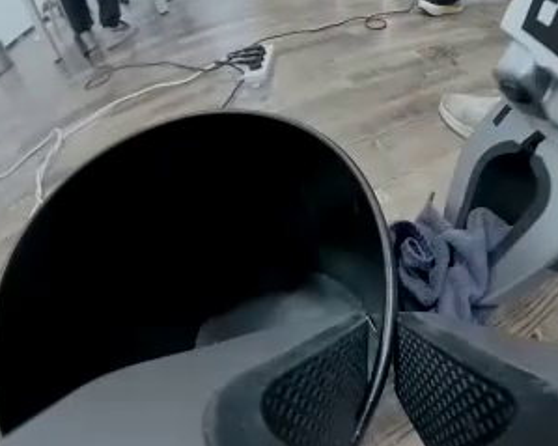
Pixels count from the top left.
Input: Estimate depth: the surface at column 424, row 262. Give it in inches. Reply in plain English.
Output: Close to 5.5 inches.
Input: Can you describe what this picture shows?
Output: A robot's gripper is at the rim of a round black bin on a wood-look floor, with a greyish-purple cloth beside it and power cords and people's feet in the background.
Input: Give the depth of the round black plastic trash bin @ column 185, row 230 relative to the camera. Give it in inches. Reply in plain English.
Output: Its depth is about 8.9 inches.
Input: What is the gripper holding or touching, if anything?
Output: It has the rim of the black bin between its two fingers.
